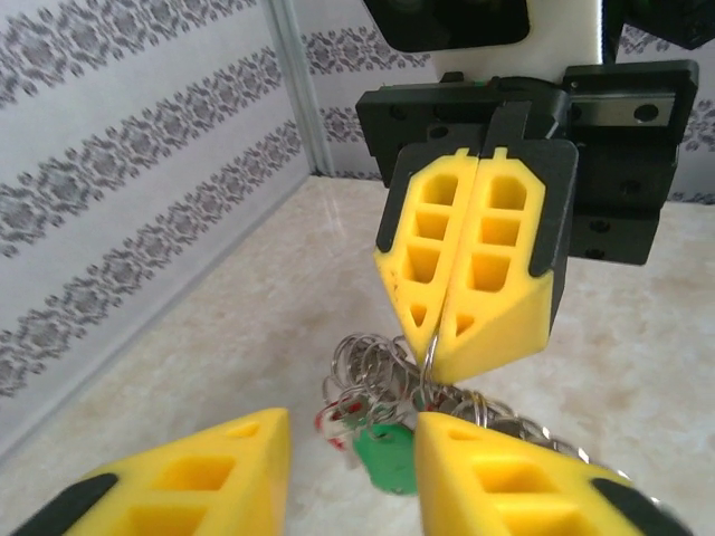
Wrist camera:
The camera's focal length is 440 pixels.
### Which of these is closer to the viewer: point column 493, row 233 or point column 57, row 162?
point column 493, row 233

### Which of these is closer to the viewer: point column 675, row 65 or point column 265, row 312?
point column 675, row 65

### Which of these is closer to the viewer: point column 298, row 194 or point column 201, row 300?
point column 201, row 300

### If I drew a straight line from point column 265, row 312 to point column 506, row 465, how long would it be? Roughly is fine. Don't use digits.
fifty-three centimetres

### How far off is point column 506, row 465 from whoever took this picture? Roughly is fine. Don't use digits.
seven centimetres

